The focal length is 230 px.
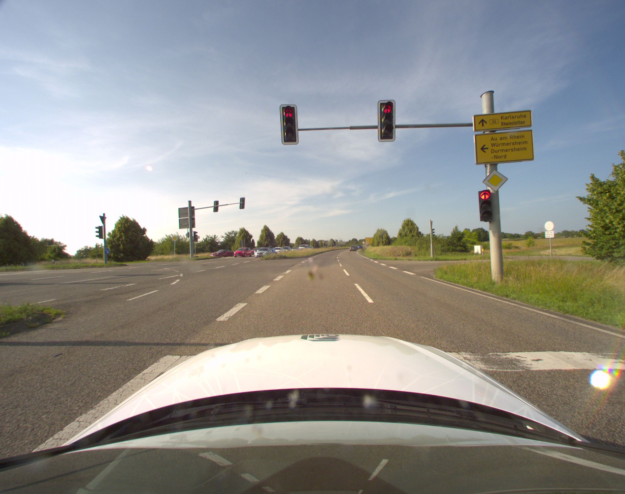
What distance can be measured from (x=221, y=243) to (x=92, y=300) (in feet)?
250

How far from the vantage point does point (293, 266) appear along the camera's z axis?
718 inches

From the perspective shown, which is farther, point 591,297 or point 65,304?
point 65,304

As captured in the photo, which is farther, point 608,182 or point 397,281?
point 608,182

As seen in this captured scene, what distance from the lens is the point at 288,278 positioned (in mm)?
11267

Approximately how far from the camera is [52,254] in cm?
5542

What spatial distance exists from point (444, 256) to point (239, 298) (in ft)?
76.8

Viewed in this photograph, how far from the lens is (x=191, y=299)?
6866 millimetres

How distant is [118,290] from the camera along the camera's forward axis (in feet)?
28.5

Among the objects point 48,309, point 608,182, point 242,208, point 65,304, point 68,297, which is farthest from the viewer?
point 242,208

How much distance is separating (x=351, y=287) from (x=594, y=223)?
1256cm

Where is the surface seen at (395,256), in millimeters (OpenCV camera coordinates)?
(10062, 1373, 30074)

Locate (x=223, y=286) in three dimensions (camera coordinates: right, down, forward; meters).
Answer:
(-3.63, 1.57, 9.08)

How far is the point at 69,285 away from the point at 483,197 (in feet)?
56.7

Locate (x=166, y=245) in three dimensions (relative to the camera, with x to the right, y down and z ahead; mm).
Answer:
(-36478, -75, 56872)

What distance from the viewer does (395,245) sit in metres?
37.5

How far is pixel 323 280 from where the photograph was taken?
34.6 feet

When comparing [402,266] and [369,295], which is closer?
[369,295]

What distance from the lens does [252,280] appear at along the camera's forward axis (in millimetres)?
10704

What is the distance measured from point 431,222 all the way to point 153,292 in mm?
24246

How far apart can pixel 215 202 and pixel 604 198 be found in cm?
3173

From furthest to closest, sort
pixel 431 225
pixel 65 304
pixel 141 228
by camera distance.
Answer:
1. pixel 141 228
2. pixel 431 225
3. pixel 65 304

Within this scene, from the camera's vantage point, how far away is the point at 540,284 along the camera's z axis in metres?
6.68
